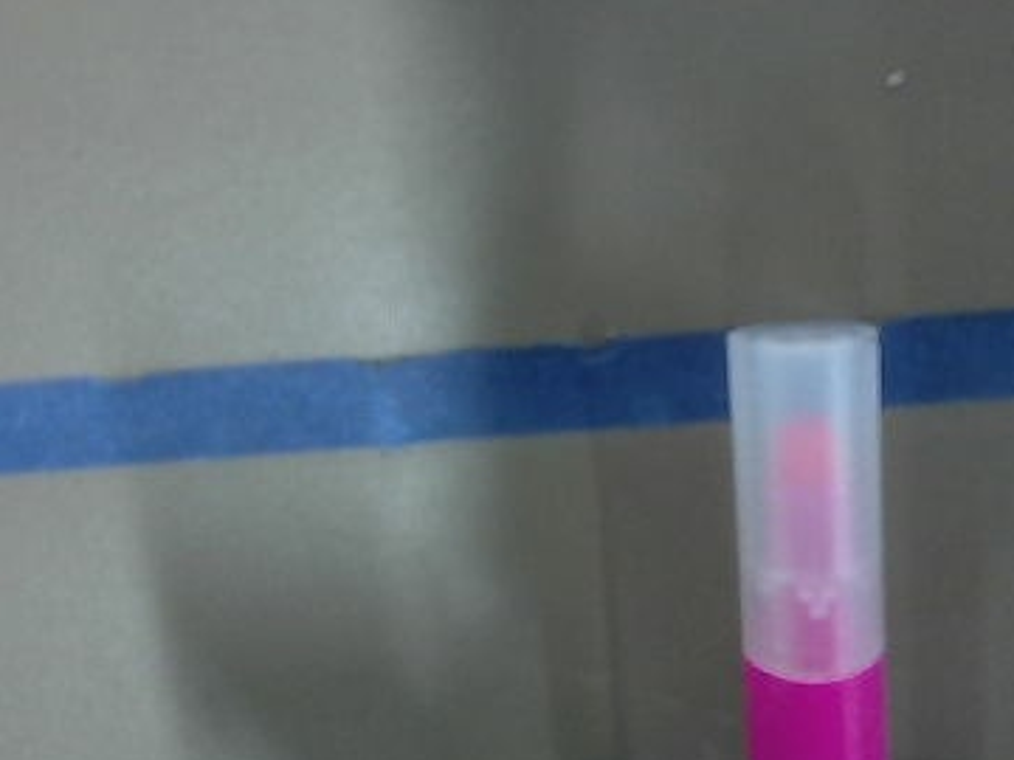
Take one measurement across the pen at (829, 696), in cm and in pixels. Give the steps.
Physical size ≈ 1.5 cm
Endpoints: (746, 700), (884, 694)
Size in the image = √((884 - 746)² + (700 - 694)²) = 138 px
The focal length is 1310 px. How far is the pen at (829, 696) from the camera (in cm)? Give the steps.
Distance from the camera = focal length × physical size / size in the image = 1310 × 1.5 / 138 = 14.2 cm
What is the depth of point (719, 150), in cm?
13.9
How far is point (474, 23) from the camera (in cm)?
13.5
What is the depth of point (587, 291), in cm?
14.1
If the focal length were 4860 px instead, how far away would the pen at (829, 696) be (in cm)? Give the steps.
Distance from the camera = focal length × physical size / size in the image = 4860 × 1.5 / 138 = 52.8 cm
